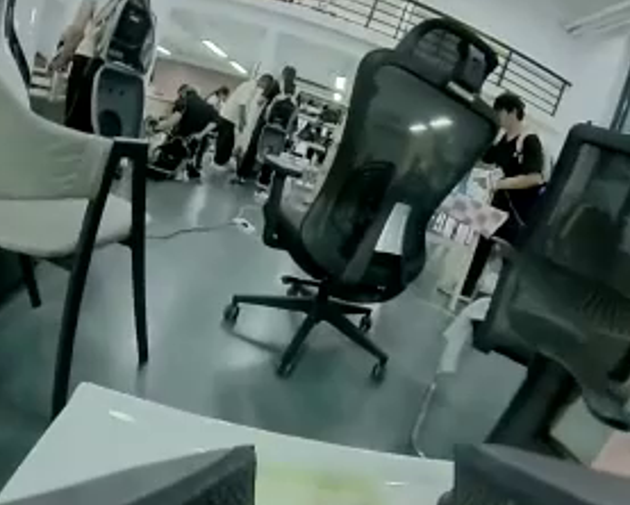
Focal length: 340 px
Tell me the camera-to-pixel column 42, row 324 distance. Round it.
98 cm
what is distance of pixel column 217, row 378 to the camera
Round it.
101 cm
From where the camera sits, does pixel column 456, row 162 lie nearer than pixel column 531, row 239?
no
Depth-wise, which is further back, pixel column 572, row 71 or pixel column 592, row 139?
pixel column 572, row 71
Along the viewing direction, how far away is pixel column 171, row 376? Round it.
97 cm
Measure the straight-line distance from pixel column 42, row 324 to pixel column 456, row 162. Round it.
144 cm
